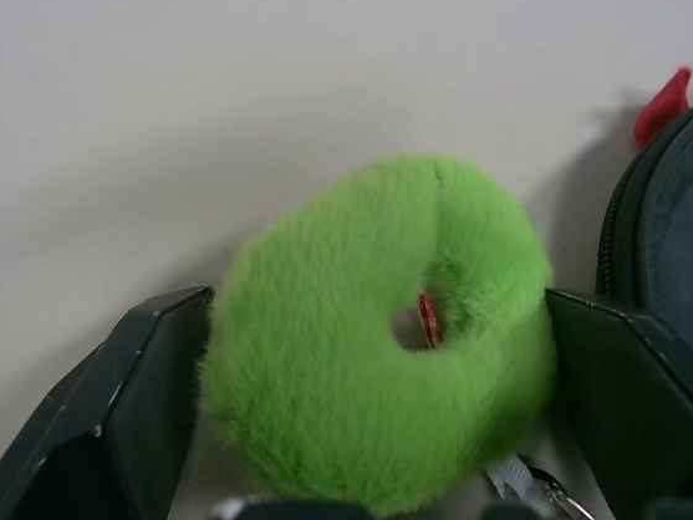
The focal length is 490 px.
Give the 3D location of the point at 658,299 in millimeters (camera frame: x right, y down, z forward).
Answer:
(64, 8, 100)

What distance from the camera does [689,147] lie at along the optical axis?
11.2 centimetres

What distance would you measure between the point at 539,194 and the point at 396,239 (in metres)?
0.061

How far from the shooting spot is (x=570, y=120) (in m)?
0.137

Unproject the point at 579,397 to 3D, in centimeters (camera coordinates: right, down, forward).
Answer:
(4.1, 2.4, 8.5)

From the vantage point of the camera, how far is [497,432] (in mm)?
81

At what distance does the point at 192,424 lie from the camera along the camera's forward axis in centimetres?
8.3

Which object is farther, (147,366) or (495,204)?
(495,204)

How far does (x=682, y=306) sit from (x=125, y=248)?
0.118m

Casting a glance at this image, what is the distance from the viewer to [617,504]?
0.257 feet

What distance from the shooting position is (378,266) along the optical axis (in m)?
0.078

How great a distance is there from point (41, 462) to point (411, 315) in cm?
7.4

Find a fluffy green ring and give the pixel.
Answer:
(375, 331)

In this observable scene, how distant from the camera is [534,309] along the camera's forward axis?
0.296 ft

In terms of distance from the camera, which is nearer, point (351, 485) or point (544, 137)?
point (351, 485)

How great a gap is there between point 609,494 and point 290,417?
0.055m

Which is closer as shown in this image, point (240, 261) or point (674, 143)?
point (240, 261)

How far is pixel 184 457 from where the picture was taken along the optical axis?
0.260 ft
